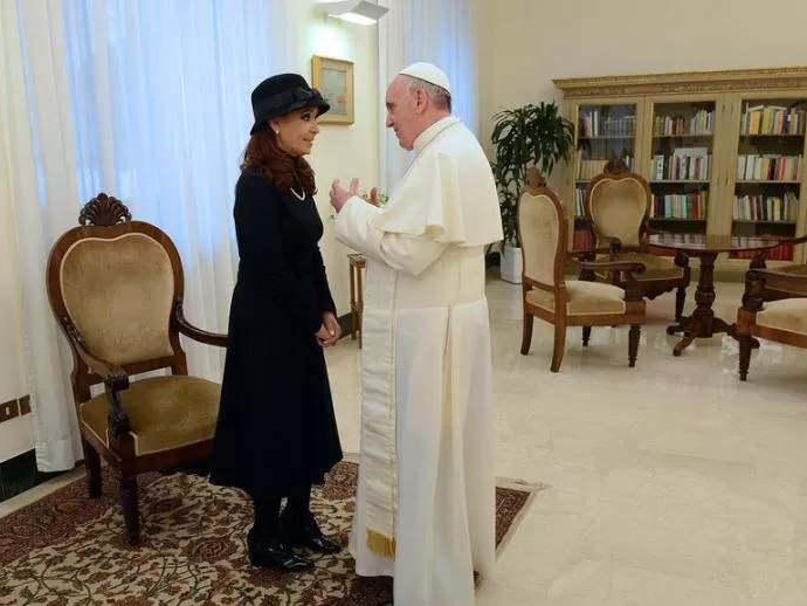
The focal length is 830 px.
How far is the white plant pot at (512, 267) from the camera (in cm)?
819.5
